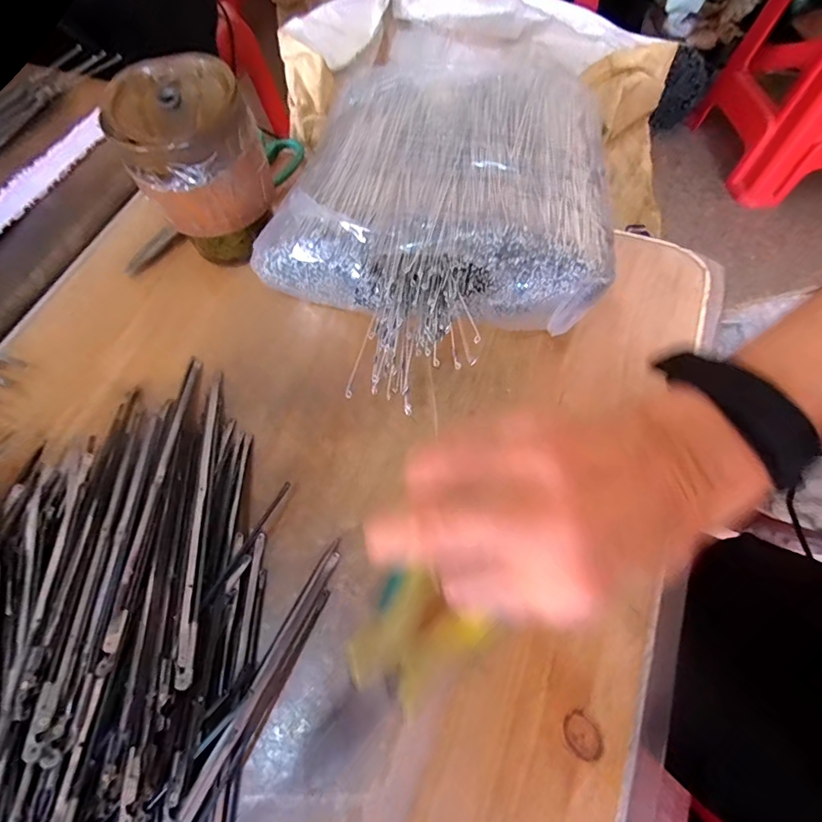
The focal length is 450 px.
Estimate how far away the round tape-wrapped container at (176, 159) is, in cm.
31.8
